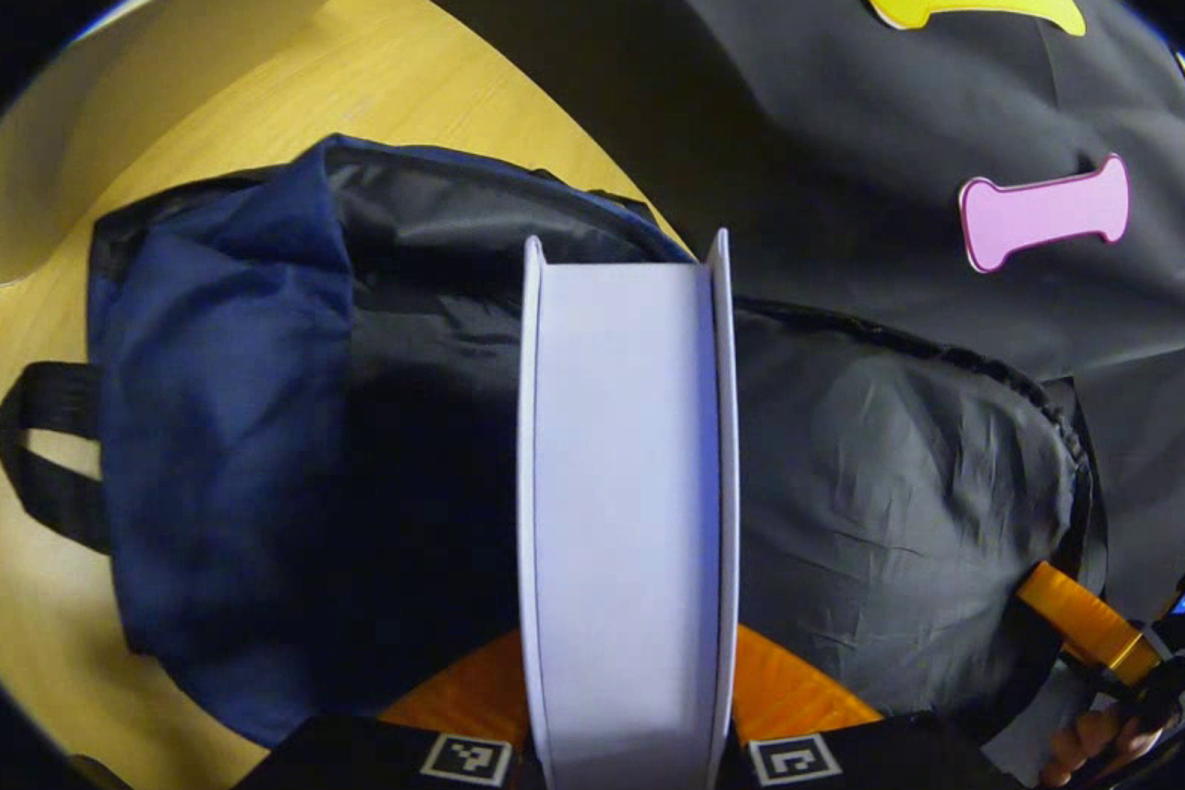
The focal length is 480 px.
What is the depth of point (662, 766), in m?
0.080
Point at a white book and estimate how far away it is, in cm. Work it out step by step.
Position in the image: (626, 520)
Opposite edges: (519, 557), (739, 557)
Size in pixels = 739 - 519 = 220 px
Actual size ≈ 4.2 cm
Depth = focal length · actual size / size in pixels = 480 · 4.2 / 220 = 9.2 cm
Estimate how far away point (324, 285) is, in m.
0.135
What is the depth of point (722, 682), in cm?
8.2
